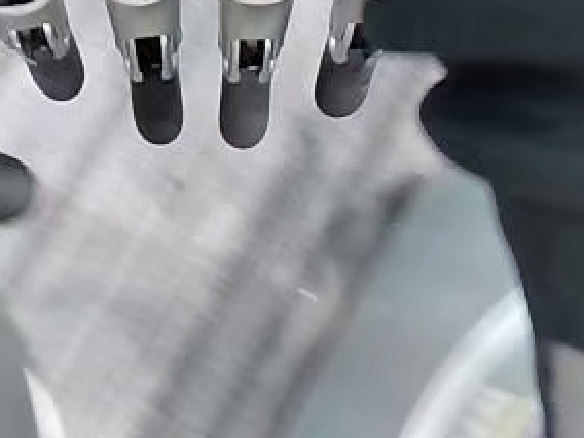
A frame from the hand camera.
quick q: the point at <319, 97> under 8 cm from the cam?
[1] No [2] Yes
1
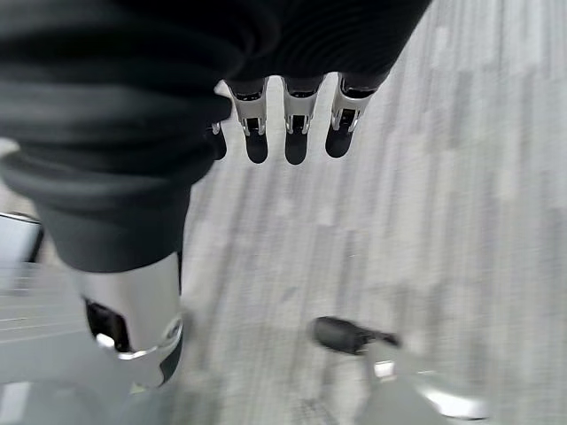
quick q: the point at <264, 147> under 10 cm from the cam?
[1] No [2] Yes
1
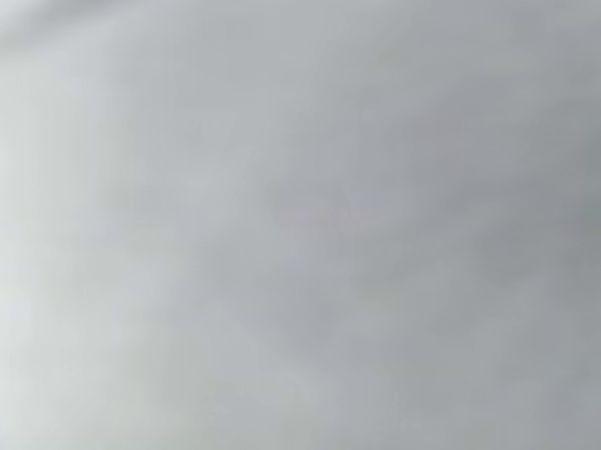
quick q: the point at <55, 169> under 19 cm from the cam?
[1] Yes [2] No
1
